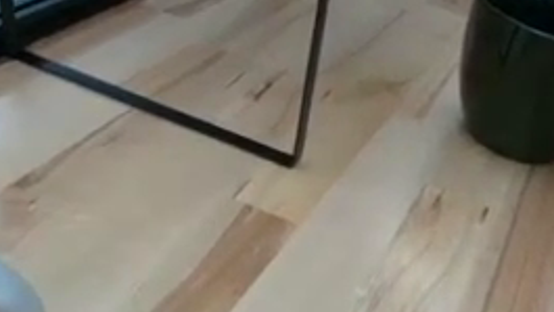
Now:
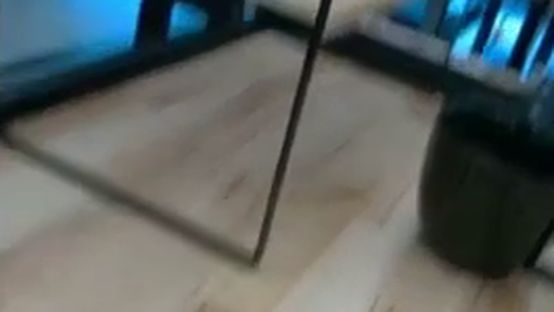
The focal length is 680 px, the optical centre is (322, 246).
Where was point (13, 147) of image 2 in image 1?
[38, 68]
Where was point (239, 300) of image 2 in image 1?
[281, 200]
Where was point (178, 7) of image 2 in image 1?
out of view
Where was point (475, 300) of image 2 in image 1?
[525, 186]
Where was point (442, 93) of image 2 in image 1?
out of view
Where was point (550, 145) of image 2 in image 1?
out of view
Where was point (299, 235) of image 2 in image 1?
[337, 133]
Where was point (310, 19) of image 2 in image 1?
out of view
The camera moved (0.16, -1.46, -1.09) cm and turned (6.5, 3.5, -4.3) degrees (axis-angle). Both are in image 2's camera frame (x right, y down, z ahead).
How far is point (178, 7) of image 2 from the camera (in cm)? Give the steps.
Same point in image 1: out of view, so can't triangulate
Estimated depth ≈ 68.7 cm
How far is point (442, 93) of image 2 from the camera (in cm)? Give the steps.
Same point in image 1: out of view, so can't triangulate
Estimated depth ≈ 75.5 cm
